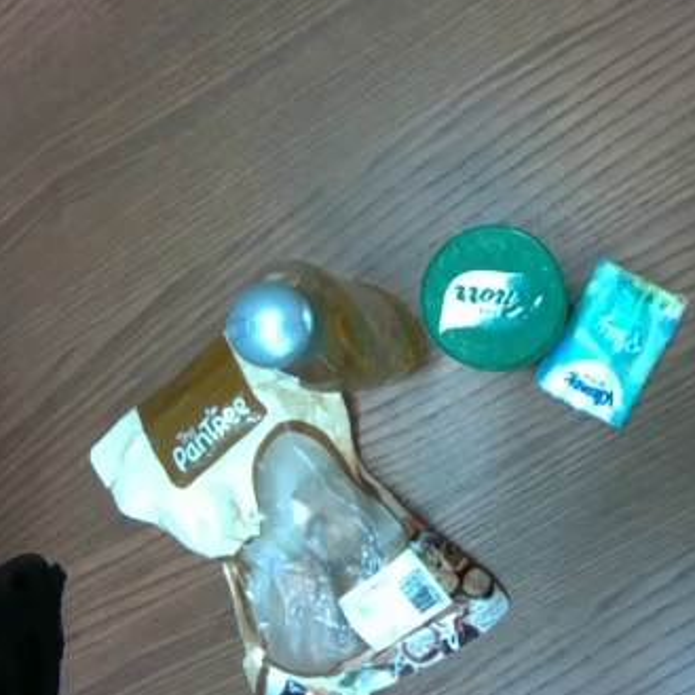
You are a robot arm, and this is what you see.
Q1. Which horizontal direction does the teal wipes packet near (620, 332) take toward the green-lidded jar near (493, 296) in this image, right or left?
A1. left

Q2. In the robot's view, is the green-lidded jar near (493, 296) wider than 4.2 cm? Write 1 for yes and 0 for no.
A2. 1

